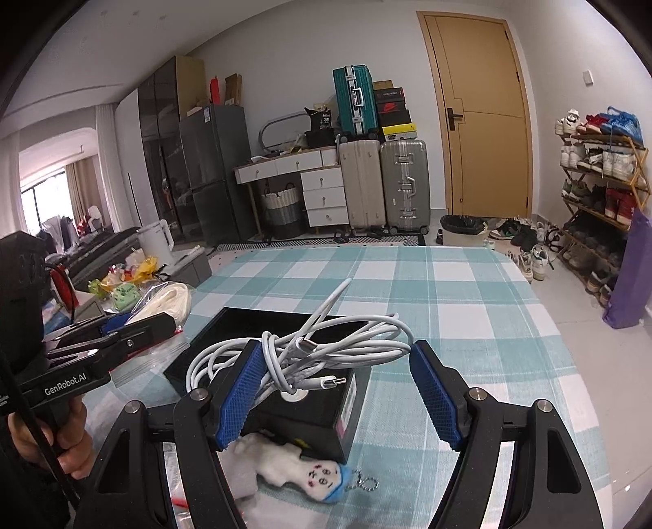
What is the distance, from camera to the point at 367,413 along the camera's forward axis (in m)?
0.22

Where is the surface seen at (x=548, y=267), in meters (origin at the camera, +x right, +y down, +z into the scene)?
(1.255, -0.091, 1.102)

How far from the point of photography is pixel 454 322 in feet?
1.02

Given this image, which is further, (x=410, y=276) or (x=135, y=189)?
(x=135, y=189)

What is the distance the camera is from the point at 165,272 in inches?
34.99

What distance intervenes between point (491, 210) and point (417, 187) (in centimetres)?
95.4

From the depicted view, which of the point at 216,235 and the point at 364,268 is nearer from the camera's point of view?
the point at 364,268

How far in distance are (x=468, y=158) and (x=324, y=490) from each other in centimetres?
242.0

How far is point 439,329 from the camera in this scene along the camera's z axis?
1.006 feet

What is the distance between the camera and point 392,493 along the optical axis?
141mm

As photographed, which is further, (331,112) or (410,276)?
(331,112)

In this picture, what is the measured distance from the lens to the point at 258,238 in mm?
2301

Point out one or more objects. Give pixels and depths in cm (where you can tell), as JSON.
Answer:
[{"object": "small plush keychain doll", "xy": [302, 472], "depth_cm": 14.5}, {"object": "white cable", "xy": [326, 350]}, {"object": "box", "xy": [318, 411]}, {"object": "bag", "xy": [171, 299], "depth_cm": 17.9}]

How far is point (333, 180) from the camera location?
1.82 meters

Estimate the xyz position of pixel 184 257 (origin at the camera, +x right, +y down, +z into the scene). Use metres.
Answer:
(-0.748, -0.124, 1.052)

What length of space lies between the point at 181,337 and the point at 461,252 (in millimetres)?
526

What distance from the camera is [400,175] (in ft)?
5.43

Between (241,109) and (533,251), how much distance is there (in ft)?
9.10
